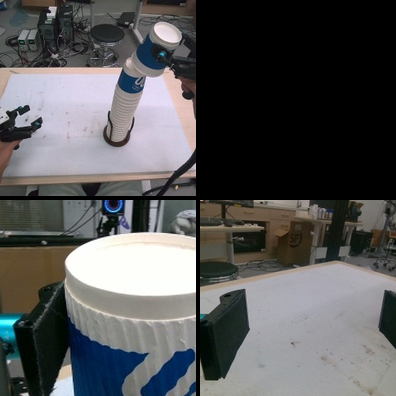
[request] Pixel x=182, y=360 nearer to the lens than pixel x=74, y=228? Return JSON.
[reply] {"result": true}
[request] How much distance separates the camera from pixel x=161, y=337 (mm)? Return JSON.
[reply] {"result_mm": 68}
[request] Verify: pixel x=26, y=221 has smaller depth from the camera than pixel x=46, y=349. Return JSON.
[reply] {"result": false}
